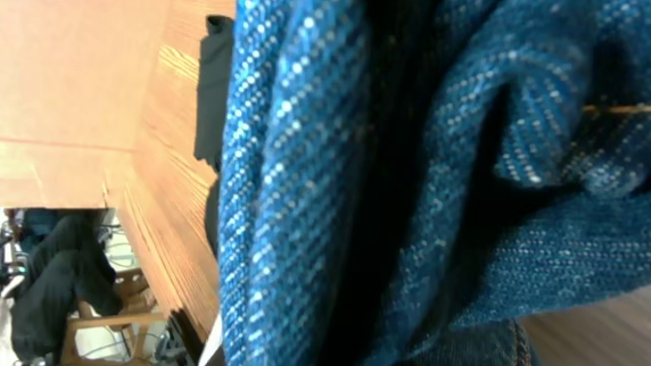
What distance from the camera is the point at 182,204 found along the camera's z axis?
63.2 cm

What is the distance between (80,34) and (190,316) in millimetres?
584

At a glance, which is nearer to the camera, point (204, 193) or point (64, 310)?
point (204, 193)

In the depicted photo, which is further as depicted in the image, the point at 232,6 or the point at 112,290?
the point at 112,290

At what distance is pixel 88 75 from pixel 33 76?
93 mm

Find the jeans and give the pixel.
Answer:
[408,185]

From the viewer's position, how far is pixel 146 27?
75.9 cm

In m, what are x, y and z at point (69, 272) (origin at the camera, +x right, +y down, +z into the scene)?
(-1.228, 0.429, 1.717)

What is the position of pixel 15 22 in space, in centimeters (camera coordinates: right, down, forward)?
(-55.6, -28.9, 63.8)

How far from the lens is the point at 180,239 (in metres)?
0.625

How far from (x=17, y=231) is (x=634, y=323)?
12.711ft

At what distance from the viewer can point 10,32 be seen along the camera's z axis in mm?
641

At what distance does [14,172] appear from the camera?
76.2 cm

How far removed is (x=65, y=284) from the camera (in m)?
1.666

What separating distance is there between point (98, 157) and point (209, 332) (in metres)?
0.556

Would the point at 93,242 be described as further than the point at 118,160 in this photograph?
Yes

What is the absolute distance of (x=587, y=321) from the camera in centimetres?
23.3

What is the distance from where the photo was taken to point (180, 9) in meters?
0.729
